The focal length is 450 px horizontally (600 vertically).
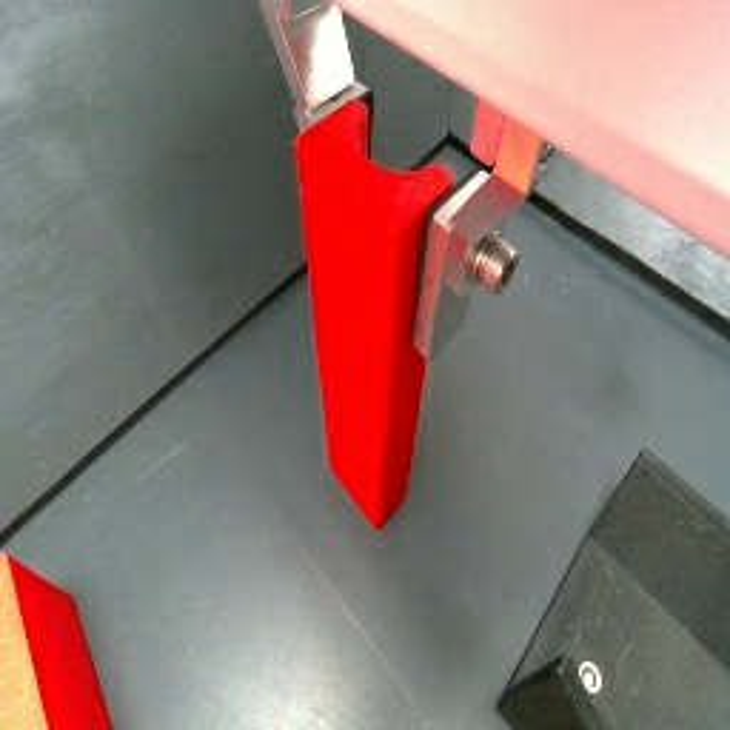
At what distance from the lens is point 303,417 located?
25.6cm

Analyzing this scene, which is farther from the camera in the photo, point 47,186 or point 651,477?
point 47,186

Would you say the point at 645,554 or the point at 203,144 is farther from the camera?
the point at 203,144

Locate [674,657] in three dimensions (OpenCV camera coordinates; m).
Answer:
(0.137, 0.094, 0.191)

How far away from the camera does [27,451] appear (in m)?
0.225

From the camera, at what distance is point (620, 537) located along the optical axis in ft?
0.683

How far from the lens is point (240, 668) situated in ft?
0.653

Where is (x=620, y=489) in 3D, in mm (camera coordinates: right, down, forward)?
(123, 43, 207)

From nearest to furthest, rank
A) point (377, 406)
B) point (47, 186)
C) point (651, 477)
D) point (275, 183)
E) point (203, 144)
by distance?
point (377, 406)
point (651, 477)
point (47, 186)
point (203, 144)
point (275, 183)

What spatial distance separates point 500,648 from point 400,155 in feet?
0.837

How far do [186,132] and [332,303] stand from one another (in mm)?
167

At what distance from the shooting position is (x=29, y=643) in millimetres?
160

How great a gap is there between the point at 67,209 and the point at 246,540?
0.158 m

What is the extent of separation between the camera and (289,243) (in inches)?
11.52

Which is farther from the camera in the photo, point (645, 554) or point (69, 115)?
point (69, 115)

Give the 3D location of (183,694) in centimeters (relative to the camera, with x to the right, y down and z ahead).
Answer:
(-7.6, 10.8, 19.5)

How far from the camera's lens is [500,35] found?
0.063 meters

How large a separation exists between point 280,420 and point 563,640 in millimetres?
162

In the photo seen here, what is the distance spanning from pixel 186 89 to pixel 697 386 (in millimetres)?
325

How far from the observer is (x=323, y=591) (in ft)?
0.700

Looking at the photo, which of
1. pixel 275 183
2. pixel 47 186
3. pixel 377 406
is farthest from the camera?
pixel 275 183

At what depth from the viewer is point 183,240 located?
25.9 centimetres

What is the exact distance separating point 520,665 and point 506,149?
0.169 m
